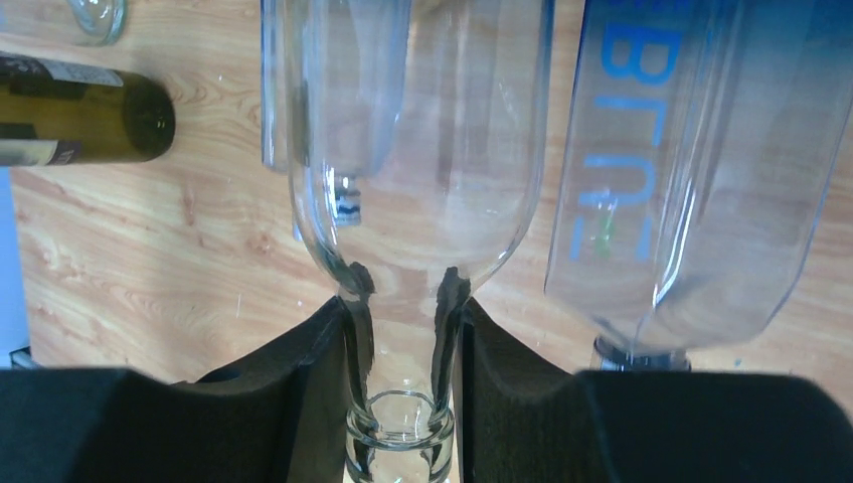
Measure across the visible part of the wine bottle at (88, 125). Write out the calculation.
Actual span ~ 6.9 cm
Endpoints: (88, 66), (88, 162)
Span in the image = 162 - 66 = 96 px
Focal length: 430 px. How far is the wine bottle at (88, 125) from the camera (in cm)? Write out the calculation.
Distance from the camera = focal length * actual span / span in the image = 430 * 6.9 / 96 = 30.9 cm
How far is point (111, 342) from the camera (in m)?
0.480
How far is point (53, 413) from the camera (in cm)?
3.2
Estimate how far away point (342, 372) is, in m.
0.115
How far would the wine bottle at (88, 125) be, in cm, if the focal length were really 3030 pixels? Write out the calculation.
Distance from the camera = focal length * actual span / span in the image = 3030 * 6.9 / 96 = 217.8 cm
